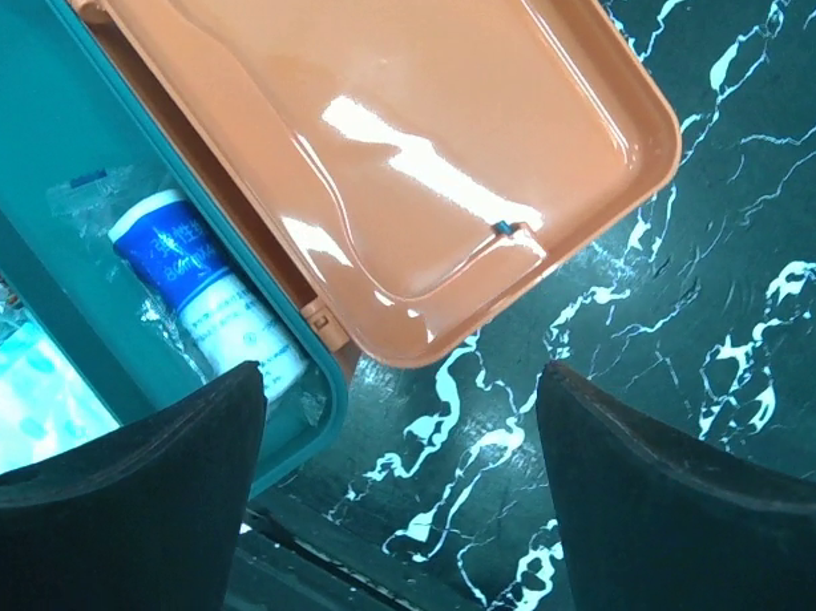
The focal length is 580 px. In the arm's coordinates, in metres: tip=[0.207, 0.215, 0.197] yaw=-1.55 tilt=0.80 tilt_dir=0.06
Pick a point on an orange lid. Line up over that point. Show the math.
Orange lid: pixel (431, 113)
Spot straight below the gripper: (406, 332)
Error right in the picture ≈ 0.010 m
Error up in the picture ≈ 0.090 m
Picture right, in the arm's axes = (cos(yaw), sin(yaw)) = (cos(-1.55), sin(-1.55)) = (0.021, -1.000)
Picture up, in the arm's axes = (-sin(yaw), cos(yaw)) = (1.000, 0.021)
Move = error right · picture right + error up · picture up = 0.010 · (0.021, -1.000) + 0.090 · (1.000, 0.021) = (0.090, -0.008) m
New position = tip + move = (0.207, 0.215) + (0.090, -0.008) = (0.297, 0.207) m
Length of the move = √(0.090² + (-0.008)²) = 0.090 m
Lined up before moving (within 0.02 m)? 0.090 ≥ 0.02, so no
